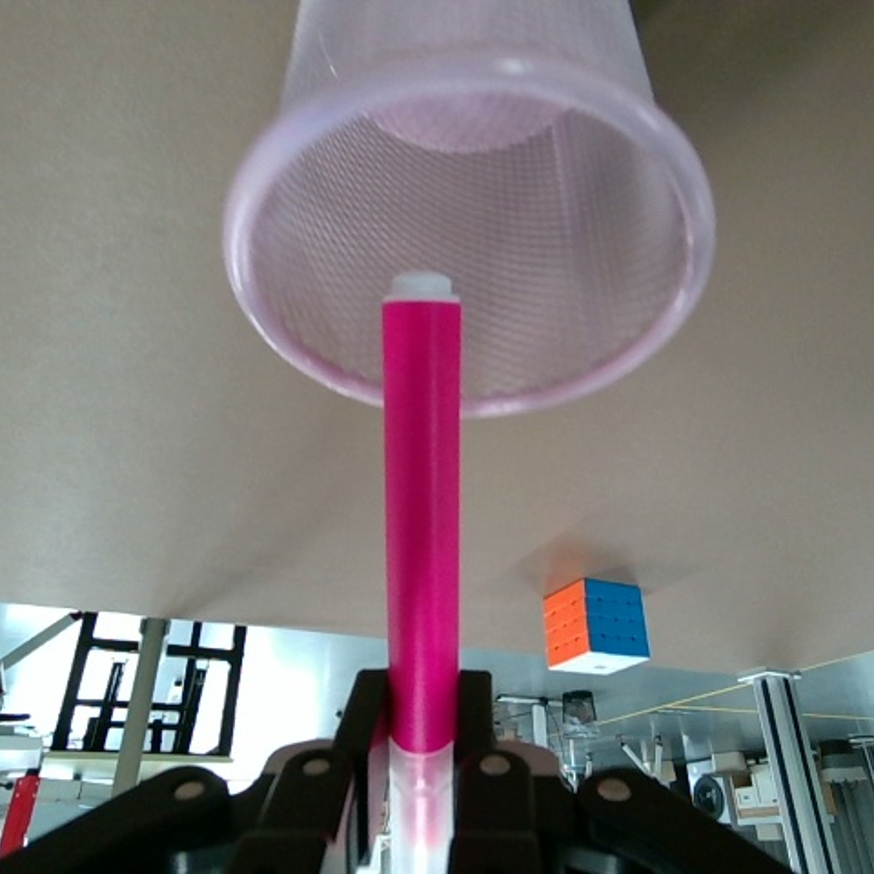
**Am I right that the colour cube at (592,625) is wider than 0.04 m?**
yep

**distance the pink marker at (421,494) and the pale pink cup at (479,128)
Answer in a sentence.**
It comes to 0.109 m.

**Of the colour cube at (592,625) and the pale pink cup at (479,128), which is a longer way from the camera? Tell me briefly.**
Looks like the colour cube.

